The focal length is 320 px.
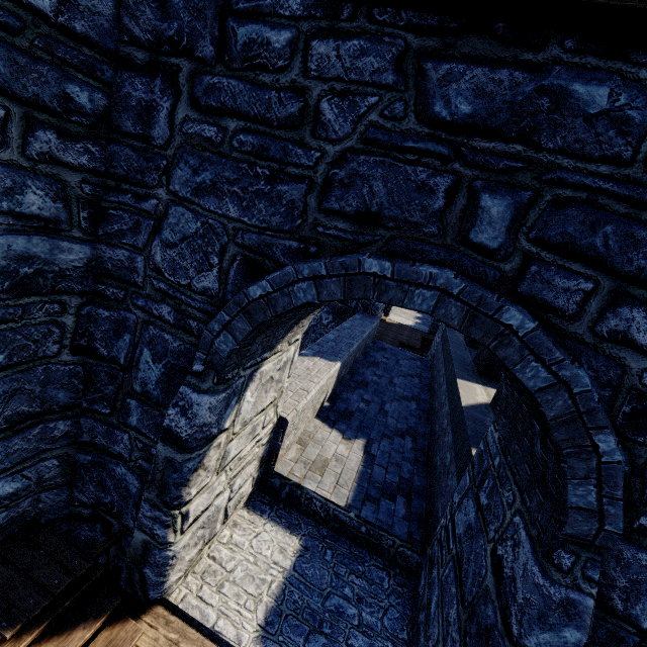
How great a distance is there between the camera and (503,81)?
1903 mm

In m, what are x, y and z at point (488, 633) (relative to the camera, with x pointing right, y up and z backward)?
(1.30, -2.44, -2.54)

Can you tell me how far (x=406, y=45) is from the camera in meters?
2.02

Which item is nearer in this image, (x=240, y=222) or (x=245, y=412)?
(x=240, y=222)

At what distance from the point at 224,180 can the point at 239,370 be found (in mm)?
1715

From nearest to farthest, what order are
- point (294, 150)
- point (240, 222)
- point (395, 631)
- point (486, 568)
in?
point (294, 150) < point (240, 222) < point (486, 568) < point (395, 631)

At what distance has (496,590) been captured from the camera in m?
2.66

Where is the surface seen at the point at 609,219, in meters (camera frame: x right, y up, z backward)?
(1.65, 0.60, -1.87)

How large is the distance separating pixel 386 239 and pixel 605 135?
1.30m

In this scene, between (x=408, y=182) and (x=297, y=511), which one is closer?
(x=408, y=182)

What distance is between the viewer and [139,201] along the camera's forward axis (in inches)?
113

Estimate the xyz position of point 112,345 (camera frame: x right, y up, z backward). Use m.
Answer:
(-2.12, -0.22, -3.25)

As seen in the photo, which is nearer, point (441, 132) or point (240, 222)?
point (441, 132)

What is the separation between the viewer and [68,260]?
9.36ft

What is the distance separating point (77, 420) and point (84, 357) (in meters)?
0.75

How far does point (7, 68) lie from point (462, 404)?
691cm

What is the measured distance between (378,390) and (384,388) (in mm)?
345

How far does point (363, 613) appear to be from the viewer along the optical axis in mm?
4211

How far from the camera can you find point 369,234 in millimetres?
2297

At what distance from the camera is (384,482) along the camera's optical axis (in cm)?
600

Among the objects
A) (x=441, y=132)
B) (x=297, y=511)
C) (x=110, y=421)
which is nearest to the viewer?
(x=441, y=132)

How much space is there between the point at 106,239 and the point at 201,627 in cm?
429

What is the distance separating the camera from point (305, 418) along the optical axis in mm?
6371
